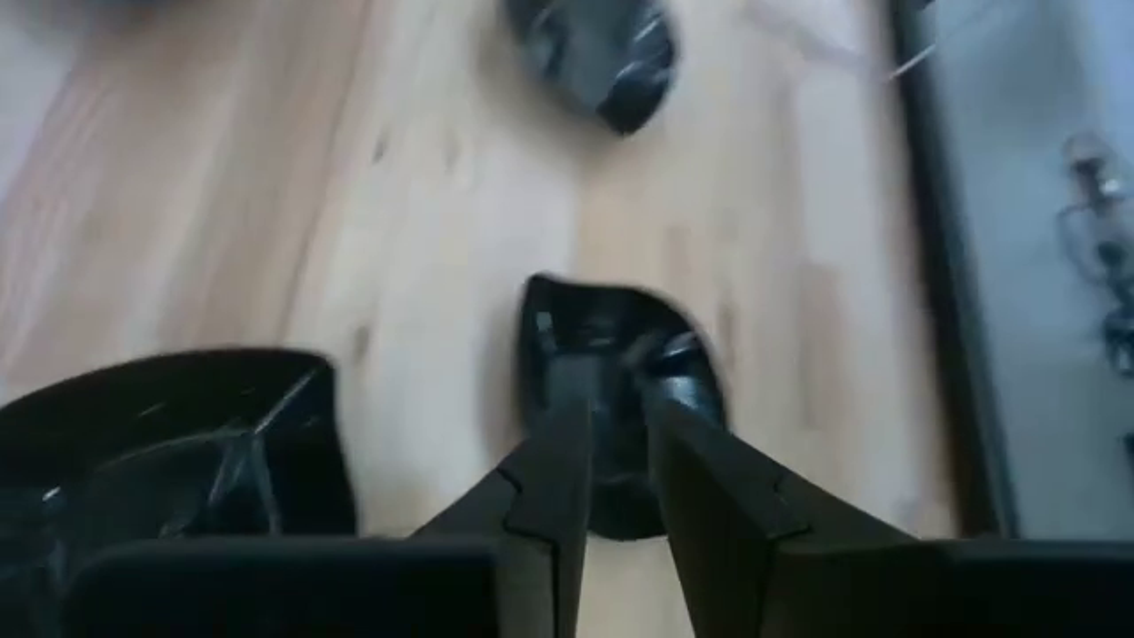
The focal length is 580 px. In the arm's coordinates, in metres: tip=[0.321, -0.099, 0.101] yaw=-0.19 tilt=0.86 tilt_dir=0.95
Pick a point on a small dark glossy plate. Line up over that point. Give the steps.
Small dark glossy plate: at (612, 351)
Where the gripper would land: (462, 483)
Gap right in the picture ≈ 0.044 m
Gap up in the picture ≈ 0.046 m
Picture right, in the arm's axes = (cos(yaw), sin(yaw)) = (cos(-0.19), sin(-0.19)) = (0.982, -0.189)
Picture up, in the arm's axes = (-sin(yaw), cos(yaw)) = (0.189, 0.982)
Move = gap right × picture right + gap up × picture up = 0.044 × (0.982, -0.189) + 0.046 × (0.189, 0.982) = (0.052, 0.037) m
Target = tip + move = (0.321, -0.099) + (0.052, 0.037) = (0.373, -0.062) m
Length of the move = √(0.052² + 0.037²) = 0.064 m
Lined up before moving (within 0.02 m)? 0.064 ≥ 0.02, so no
